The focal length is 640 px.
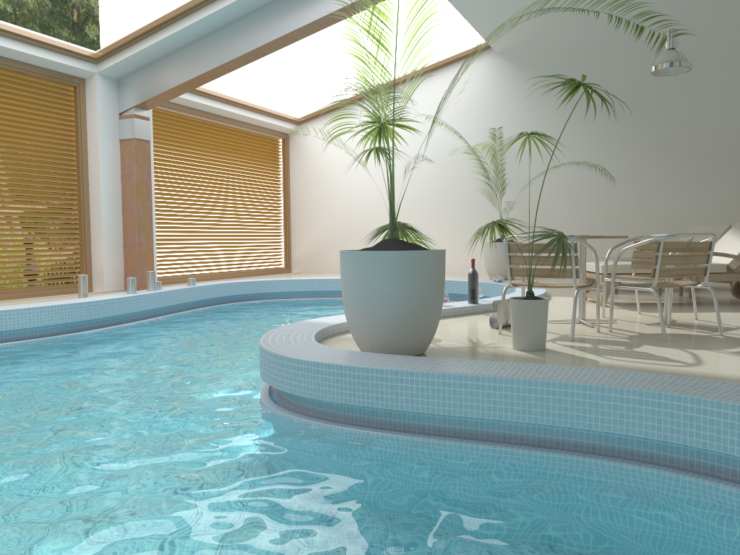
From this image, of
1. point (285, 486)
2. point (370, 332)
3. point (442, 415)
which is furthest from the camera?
point (370, 332)

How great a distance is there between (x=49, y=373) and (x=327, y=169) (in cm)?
933

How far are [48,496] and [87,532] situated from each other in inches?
16.9

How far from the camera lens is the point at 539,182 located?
11.7 m

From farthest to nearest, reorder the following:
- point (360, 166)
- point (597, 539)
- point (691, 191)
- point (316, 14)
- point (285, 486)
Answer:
point (360, 166), point (691, 191), point (316, 14), point (285, 486), point (597, 539)

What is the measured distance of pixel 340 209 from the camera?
44.0 ft

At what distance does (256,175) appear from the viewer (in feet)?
43.5

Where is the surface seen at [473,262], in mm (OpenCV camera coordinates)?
(1004, -143, 6207)

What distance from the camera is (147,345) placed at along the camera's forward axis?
19.7 ft

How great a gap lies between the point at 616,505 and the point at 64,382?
12.1ft

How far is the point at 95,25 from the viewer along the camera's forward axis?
1985 centimetres

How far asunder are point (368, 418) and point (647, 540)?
61.6 inches

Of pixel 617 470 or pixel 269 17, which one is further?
pixel 269 17

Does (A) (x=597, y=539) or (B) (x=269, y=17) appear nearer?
(A) (x=597, y=539)

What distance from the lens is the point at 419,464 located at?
2760 mm

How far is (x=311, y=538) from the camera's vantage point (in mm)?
2082

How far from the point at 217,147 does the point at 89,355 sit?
287 inches

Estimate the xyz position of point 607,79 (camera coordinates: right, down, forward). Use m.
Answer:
(4.11, -3.43, 11.09)

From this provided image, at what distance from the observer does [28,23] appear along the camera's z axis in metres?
17.7

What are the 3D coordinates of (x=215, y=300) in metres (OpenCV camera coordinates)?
(-2.34, 0.35, 9.72)

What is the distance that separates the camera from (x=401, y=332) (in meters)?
3.74

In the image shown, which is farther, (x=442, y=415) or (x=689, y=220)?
(x=689, y=220)

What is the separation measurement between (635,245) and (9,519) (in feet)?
13.2
